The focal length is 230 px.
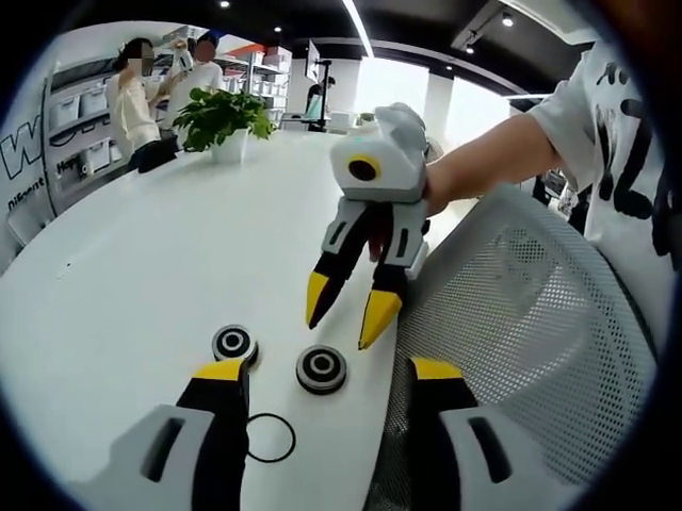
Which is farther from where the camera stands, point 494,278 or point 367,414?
point 494,278

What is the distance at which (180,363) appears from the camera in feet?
0.52

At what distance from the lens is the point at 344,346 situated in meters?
0.21

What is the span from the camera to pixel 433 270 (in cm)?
26.0

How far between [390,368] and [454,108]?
546.7cm

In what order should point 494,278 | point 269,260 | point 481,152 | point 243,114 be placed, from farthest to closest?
point 243,114 → point 269,260 → point 481,152 → point 494,278

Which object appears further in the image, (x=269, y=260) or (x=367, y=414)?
(x=269, y=260)

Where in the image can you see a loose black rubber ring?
[269, 437]

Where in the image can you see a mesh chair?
(533, 352)

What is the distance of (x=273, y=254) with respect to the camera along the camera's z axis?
1.018 feet

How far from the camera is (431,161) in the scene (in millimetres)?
714

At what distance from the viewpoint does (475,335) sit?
165 mm

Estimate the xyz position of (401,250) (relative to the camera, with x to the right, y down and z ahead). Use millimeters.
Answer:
(50, -7, 175)

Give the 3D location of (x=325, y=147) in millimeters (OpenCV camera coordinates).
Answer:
(-63, -564, 1035)

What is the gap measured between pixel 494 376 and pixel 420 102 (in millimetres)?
5325

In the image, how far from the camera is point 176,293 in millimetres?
225

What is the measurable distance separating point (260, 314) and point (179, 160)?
3.277 ft

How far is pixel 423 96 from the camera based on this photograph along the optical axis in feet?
12.12

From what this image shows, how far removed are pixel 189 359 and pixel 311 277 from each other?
0.15 meters
